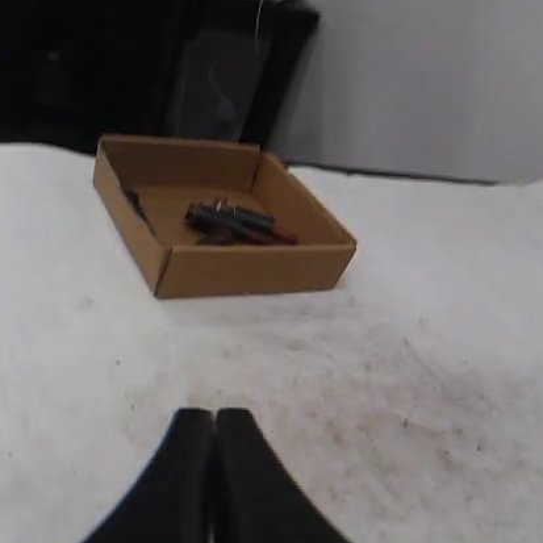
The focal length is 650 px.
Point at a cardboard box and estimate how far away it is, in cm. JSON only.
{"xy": [171, 171], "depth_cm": 54.4}
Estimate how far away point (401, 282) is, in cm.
53.2
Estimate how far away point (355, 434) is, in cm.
36.8
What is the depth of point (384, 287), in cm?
51.8
